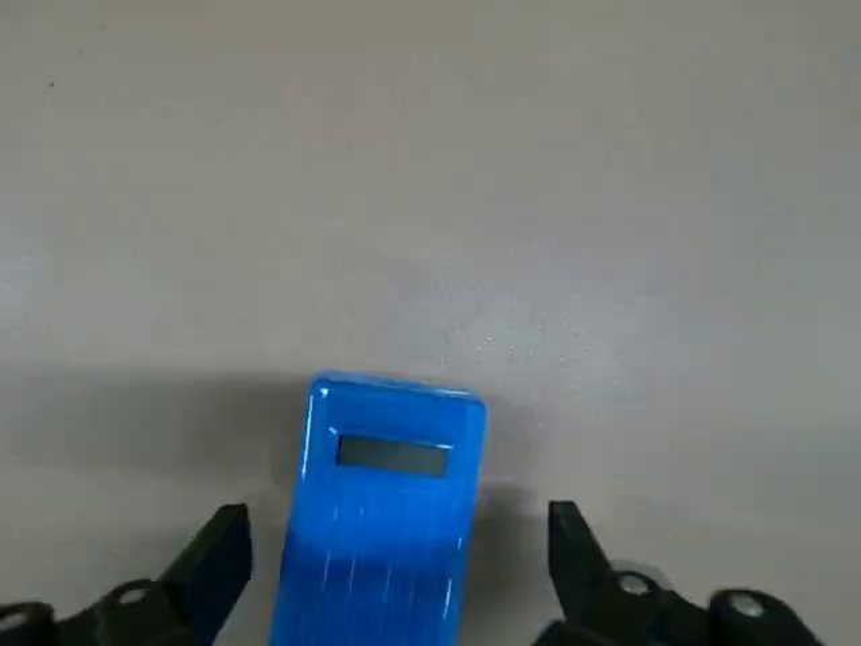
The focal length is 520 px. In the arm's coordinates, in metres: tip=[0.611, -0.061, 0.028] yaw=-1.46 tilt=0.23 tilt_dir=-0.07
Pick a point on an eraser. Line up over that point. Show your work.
Eraser: pixel (382, 505)
Spot straight below the gripper: (403, 507)
Gap right in the image ≈ -0.006 m
Gap up in the image ≈ 0.004 m
Image right, in the arm's axes = (cos(yaw), sin(yaw)) = (cos(-1.46), sin(-1.46)) = (0.111, -0.994)
Image up, in the arm's axes = (-sin(yaw), cos(yaw)) = (0.994, 0.111)
Move = gap right × image right + gap up × image up = -0.006 × (0.111, -0.994) + 0.004 × (0.994, 0.111) = (0.003, 0.006) m
Target = tip + move = (0.611, -0.061) + (0.003, 0.006) = (0.614, -0.055) m
Distance to move = √(0.003² + 0.006²) = 0.007 m
Lined up to begin with (within 0.02 m)? 0.007 < 0.02, so yes
